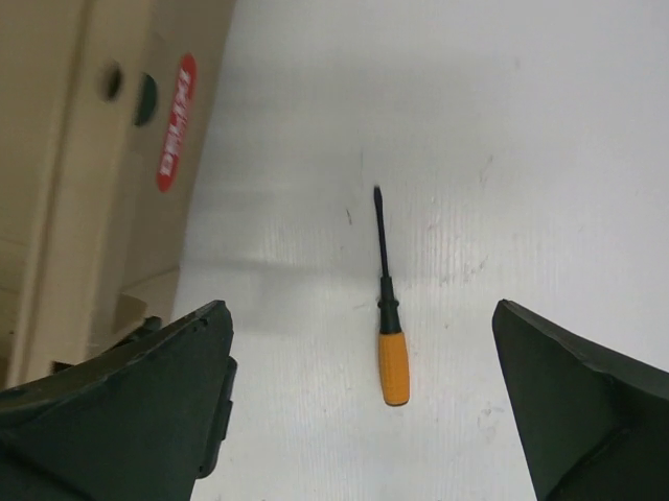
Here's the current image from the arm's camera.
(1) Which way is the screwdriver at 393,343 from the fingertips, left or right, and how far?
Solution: 2.0cm to the right
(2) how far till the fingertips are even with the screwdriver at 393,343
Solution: around 7.7cm
